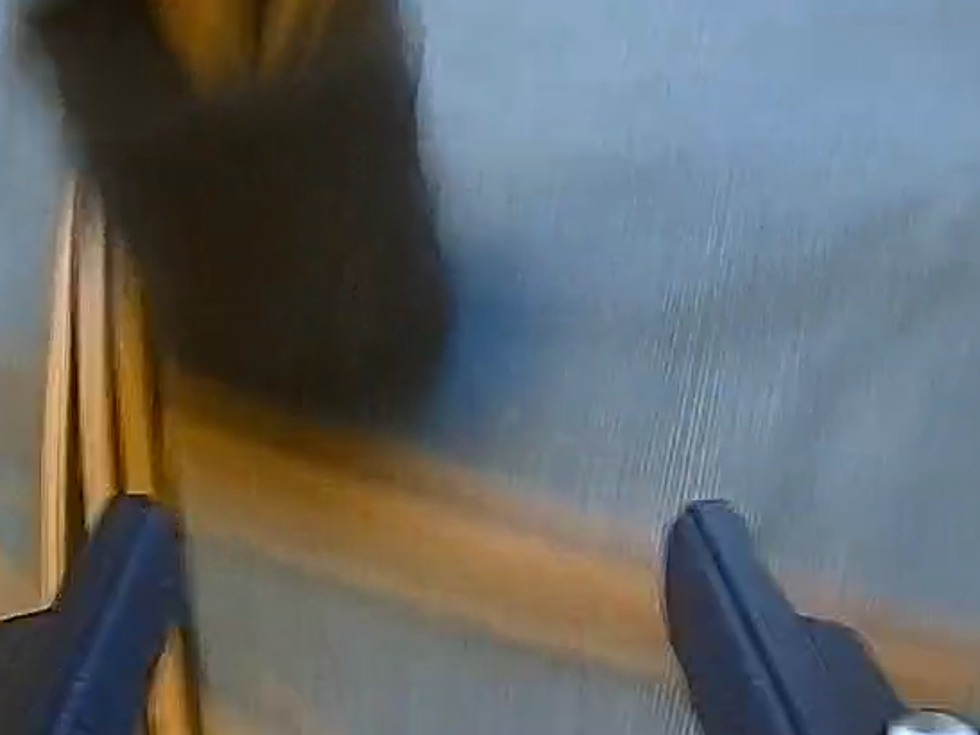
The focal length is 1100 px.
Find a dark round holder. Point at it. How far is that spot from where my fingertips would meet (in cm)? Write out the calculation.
Where the fingertips would meet: pixel (422, 536), depth ≈ 12.9 cm
Dark round holder: pixel (269, 210), depth ≈ 20.5 cm
Forward = object depth − fingertip depth = 20.5 − 12.9 = 7.6 cm
Right of the fingertips ≈ -2.8 cm
Down from the fingertips ≈ -4.1 cm
Straight-line distance = √(forward² + right² + down²) = √(7.6² + (-2.8)² + (-4.1)²) = 9.1 cm
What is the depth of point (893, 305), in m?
0.247
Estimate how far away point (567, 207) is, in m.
0.294
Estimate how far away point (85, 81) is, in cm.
19.6
